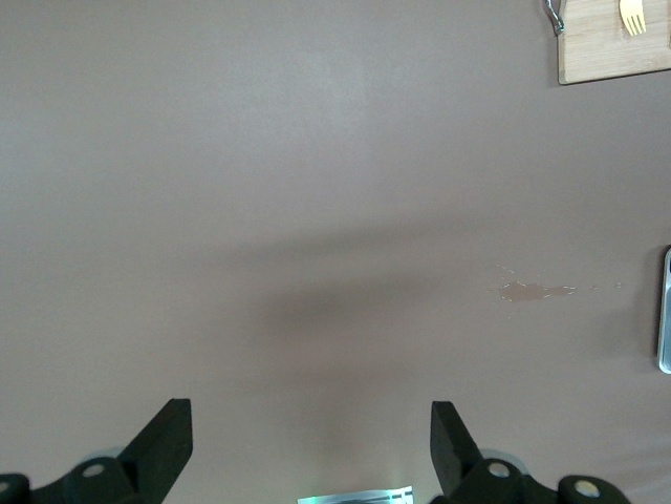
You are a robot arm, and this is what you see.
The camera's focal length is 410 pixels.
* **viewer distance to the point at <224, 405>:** 63.2 cm
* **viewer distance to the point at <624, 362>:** 62.6 cm
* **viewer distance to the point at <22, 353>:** 60.5 cm
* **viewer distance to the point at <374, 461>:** 66.3 cm
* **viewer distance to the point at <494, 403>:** 64.0 cm
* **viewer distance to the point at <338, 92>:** 52.3 cm
